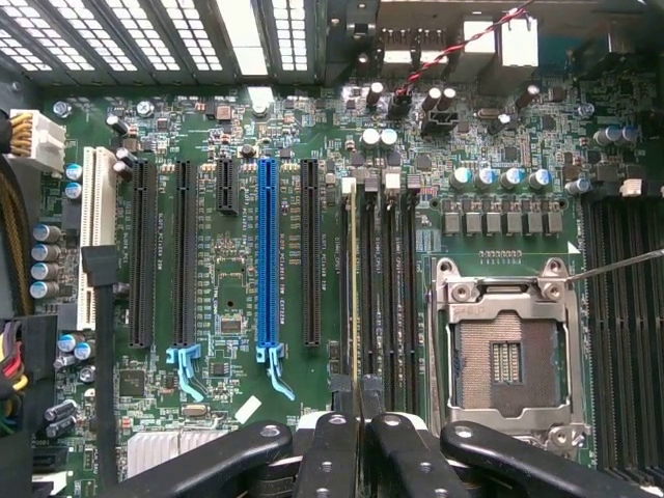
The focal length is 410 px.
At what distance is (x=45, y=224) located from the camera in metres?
0.194

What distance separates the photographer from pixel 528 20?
0.611ft

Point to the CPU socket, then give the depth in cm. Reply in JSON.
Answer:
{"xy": [509, 358], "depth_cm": 20.1}

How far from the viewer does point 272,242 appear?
196 millimetres

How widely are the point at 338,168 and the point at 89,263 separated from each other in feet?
0.405

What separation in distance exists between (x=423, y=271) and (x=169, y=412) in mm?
142

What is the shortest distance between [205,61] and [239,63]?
0.050ft

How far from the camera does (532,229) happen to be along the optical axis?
202mm

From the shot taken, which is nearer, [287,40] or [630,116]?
[287,40]

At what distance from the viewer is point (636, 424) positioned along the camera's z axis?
200 mm

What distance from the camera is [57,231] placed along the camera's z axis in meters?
0.199

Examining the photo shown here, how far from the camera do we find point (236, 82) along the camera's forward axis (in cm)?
20.9

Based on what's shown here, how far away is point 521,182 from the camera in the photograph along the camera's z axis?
21.0 centimetres

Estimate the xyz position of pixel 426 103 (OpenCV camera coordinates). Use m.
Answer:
(0.049, -0.076, 0.206)

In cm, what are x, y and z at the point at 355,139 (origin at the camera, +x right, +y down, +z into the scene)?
(1.3, -5.9, 21.0)

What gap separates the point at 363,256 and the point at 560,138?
12.2 cm

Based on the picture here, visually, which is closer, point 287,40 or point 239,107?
point 287,40

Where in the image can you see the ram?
[353,279]
